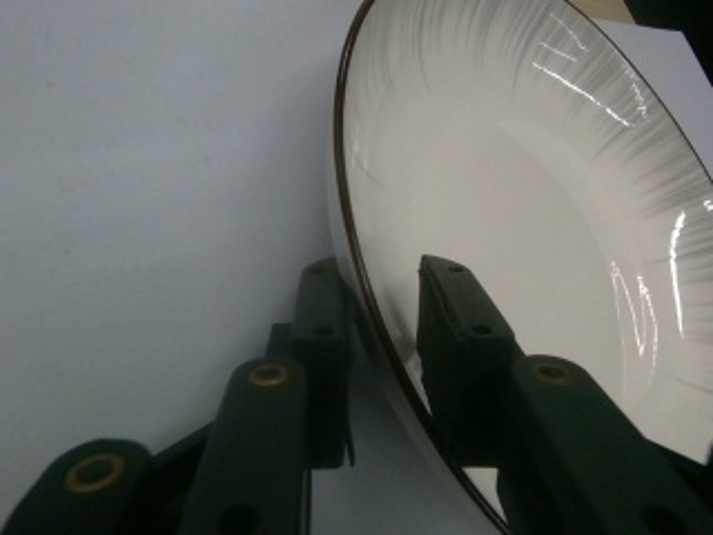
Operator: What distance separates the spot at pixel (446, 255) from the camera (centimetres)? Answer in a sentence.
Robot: In camera coordinates, the spot at pixel (446, 255) has a depth of 13.0 centimeters.
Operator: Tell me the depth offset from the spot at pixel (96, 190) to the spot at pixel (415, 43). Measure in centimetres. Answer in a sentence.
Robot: How much farther the spot at pixel (415, 43) is than the spot at pixel (96, 190) from the camera: 4.5 centimeters.
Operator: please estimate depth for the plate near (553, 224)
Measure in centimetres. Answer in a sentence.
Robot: From the lens, the plate near (553, 224) is about 16.8 centimeters away.
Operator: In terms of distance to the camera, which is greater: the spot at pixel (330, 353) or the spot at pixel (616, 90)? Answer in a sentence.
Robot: Of the spot at pixel (330, 353) and the spot at pixel (616, 90), the one with the larger depth is the spot at pixel (616, 90).
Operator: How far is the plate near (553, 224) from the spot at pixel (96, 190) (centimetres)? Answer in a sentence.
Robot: The Euclidean distance from the plate near (553, 224) to the spot at pixel (96, 190) measures 14.0 centimeters.
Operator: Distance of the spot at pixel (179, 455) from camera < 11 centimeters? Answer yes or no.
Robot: Yes
